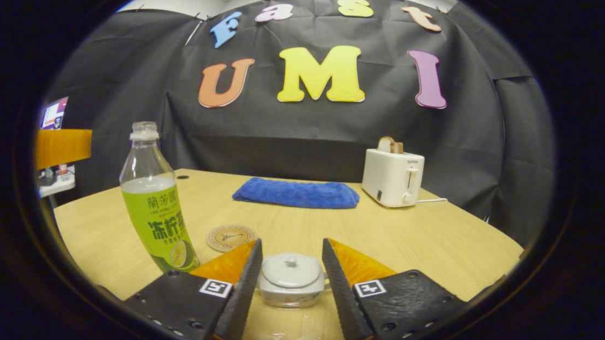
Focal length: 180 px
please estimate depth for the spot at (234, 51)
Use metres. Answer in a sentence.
Its depth is about 0.738 m.

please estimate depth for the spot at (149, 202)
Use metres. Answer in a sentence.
Its depth is about 0.101 m.

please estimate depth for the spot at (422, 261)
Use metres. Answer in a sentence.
Its depth is about 0.204 m.

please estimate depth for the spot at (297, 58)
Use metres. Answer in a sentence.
Its depth is about 0.683 m.

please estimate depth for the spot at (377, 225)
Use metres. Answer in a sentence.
Its depth is about 0.355 m.

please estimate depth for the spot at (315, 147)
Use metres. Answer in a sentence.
Its depth is about 0.737 m.

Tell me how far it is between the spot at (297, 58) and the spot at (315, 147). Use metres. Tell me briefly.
Looks like 0.489 m.

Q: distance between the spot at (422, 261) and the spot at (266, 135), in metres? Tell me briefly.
Looks like 0.750 m.

